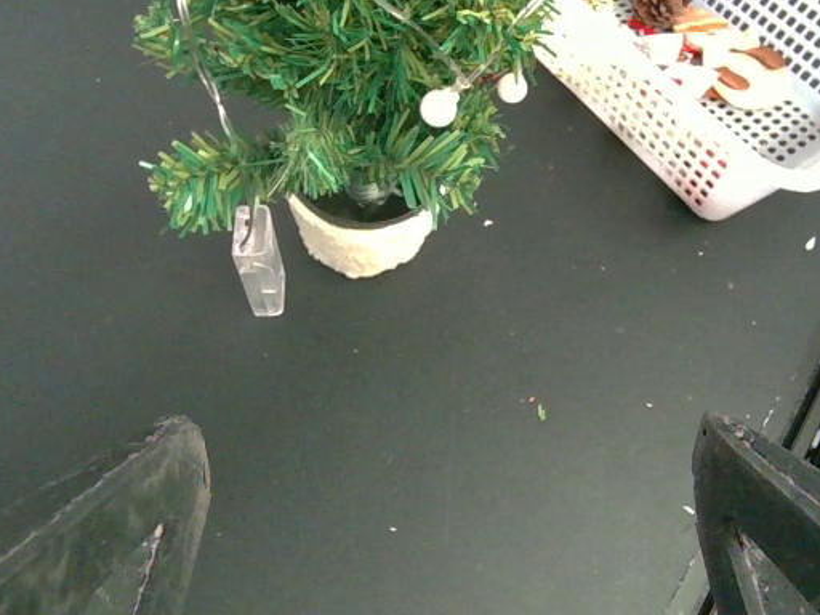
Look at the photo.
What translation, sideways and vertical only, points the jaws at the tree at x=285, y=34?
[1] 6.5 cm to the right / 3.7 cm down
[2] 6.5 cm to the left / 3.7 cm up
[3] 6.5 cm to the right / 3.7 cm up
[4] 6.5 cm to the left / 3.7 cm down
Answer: 2
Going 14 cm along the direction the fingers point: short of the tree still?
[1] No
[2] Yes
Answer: 2
